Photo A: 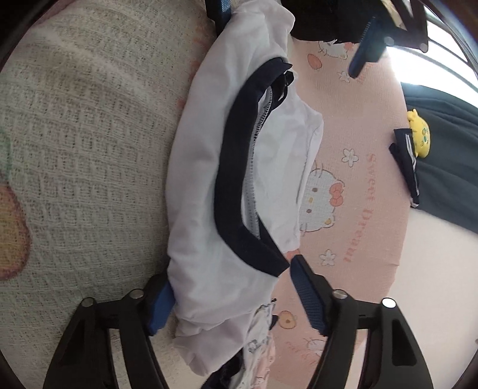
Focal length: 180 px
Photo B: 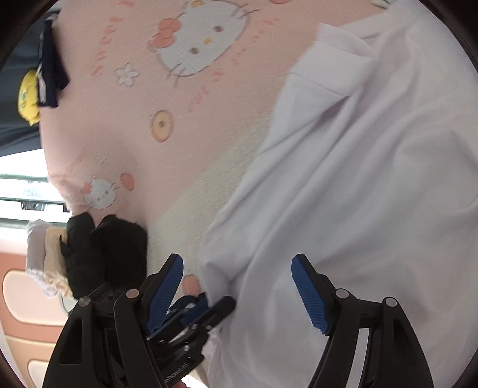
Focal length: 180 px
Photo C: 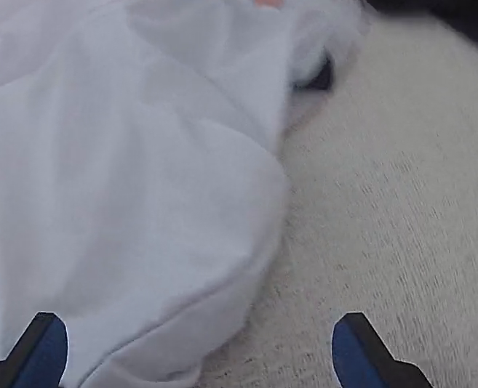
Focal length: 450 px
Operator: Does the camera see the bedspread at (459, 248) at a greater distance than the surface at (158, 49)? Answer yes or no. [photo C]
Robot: No.
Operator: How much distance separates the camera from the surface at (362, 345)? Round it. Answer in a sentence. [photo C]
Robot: The surface at (362, 345) has a depth from the camera of 0.09 m.
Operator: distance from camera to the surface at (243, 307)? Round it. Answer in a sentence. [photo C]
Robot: The camera is separated from the surface at (243, 307) by 0.16 m.
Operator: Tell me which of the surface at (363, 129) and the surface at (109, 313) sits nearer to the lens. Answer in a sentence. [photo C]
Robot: In the comparison between the surface at (363, 129) and the surface at (109, 313), the closer to the camera is the surface at (109, 313).
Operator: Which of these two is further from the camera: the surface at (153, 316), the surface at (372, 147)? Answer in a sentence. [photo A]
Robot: Comparing the surface at (153, 316) with the surface at (372, 147), the object at greater depth is the surface at (372, 147).
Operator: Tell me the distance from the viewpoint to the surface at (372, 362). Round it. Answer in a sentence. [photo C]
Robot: The range from the camera to the surface at (372, 362) is 0.09 m.
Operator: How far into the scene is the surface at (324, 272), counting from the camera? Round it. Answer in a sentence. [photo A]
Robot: Seen from the camera, the surface at (324, 272) lies at a depth of 0.53 m.
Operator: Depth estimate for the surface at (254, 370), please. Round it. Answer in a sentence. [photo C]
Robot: The camera is separated from the surface at (254, 370) by 0.16 m.
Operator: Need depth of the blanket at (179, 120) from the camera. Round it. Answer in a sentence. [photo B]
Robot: By my estimate, the blanket at (179, 120) is 0.26 m from the camera.
